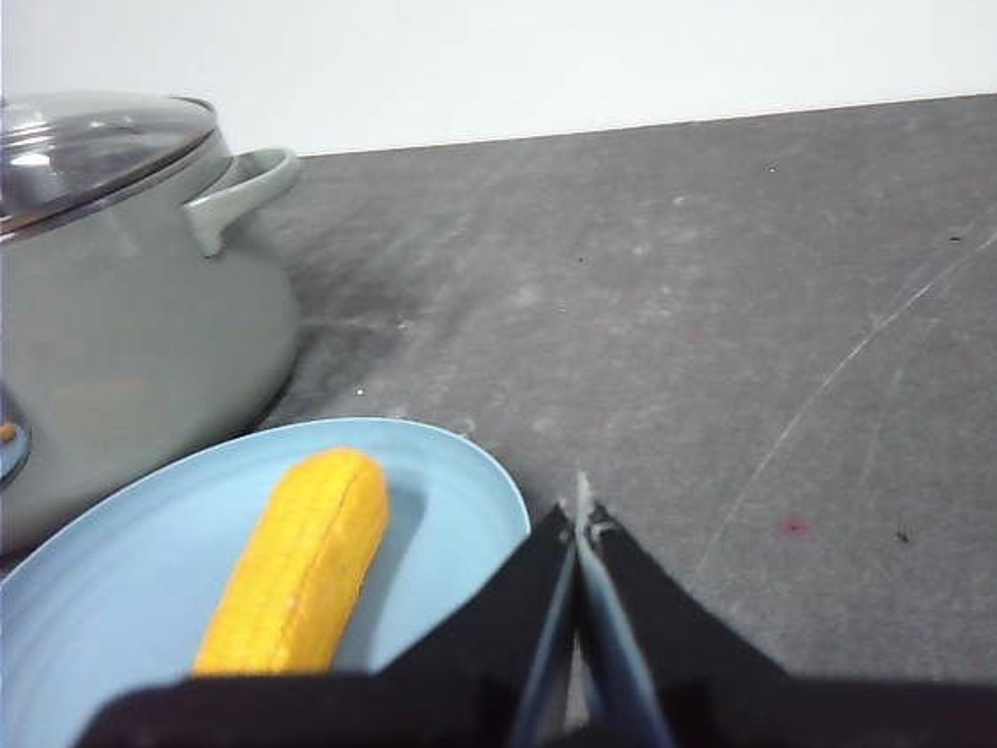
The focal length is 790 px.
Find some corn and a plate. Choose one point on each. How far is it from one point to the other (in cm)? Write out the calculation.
Corn: pixel (304, 557), depth ≈ 26.2 cm
Plate: pixel (106, 564), depth ≈ 31.4 cm
Difference across the image ≈ 9.7 cm
Depth difference = 31.4 - 26.2 = 5.2 cm
Distance = √(difference across the image² + depth difference²) = √(9.7² + 5.2²) = 11.0 cm
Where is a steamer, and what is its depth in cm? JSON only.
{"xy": [126, 326], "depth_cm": 31.7}
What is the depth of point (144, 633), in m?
0.29
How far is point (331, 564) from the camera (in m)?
0.27
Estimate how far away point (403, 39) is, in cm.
74.2
